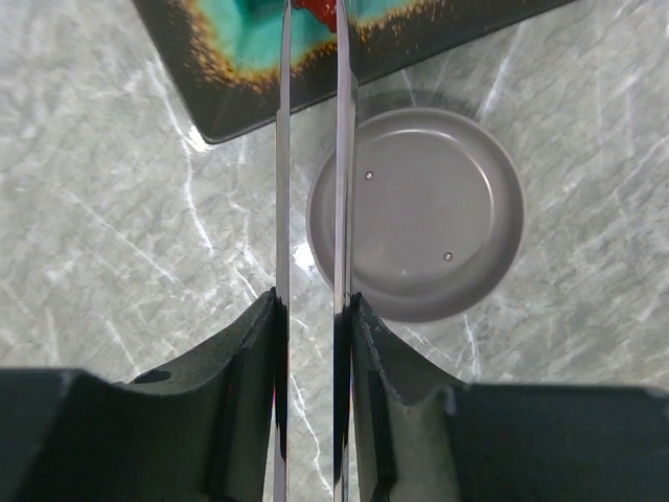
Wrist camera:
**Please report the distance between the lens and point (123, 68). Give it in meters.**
~0.210 m

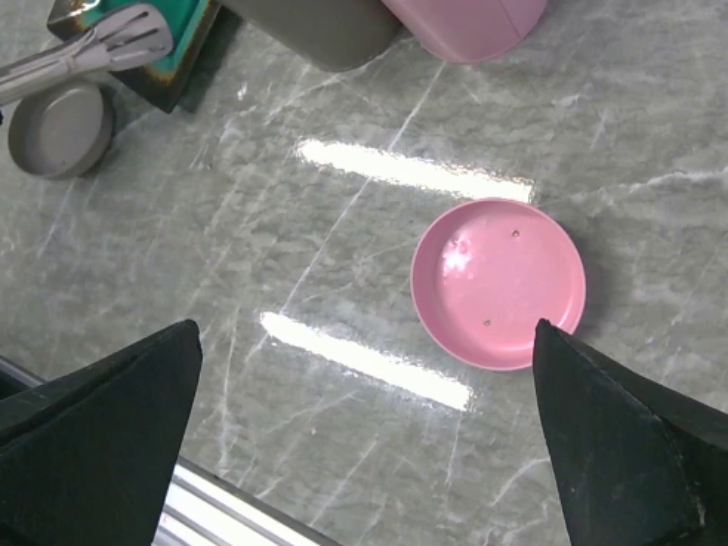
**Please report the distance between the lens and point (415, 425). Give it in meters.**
~0.422 m

